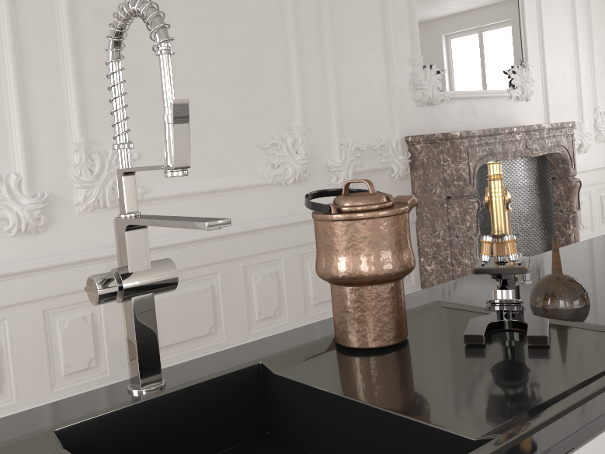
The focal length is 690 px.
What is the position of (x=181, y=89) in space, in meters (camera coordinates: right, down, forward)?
(-0.67, -0.76, 3.75)

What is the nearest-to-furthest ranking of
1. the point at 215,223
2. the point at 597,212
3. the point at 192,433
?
the point at 215,223 < the point at 192,433 < the point at 597,212

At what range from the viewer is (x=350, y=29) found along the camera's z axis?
4541mm

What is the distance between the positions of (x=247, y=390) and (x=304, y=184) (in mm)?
3250

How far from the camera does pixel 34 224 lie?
3228 mm

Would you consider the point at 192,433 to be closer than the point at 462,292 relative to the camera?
Yes

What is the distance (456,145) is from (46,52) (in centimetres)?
266

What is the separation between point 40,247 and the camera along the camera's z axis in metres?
3.30

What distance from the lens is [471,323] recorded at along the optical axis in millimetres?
1199

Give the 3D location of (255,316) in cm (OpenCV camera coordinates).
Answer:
(-28, 53, 412)

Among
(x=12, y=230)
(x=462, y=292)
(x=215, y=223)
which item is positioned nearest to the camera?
(x=215, y=223)

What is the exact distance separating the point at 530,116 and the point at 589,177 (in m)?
1.09

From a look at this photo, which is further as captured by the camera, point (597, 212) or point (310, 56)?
point (597, 212)

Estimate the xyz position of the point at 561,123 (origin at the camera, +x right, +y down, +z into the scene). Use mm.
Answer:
(2032, -807, 5347)

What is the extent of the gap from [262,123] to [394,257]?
10.1 ft

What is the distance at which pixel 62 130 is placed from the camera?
3.34 meters

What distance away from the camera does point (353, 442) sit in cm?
99

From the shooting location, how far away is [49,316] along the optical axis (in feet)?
11.0

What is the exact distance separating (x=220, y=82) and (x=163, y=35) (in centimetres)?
309

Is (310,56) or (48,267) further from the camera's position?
(310,56)

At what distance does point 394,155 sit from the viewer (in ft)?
15.7

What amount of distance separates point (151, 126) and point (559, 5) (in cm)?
433

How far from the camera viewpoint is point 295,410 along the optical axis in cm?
108
